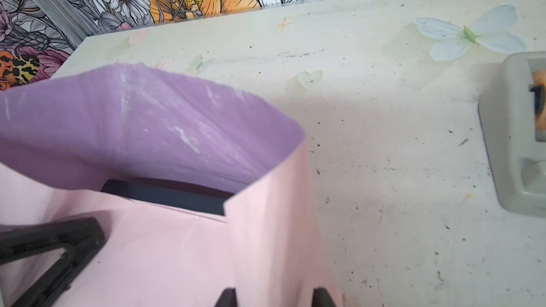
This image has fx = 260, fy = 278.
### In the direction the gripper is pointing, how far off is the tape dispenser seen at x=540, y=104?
4.9 in.

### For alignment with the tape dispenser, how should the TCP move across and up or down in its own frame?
Right by 7.8 in; up by 1.2 in.

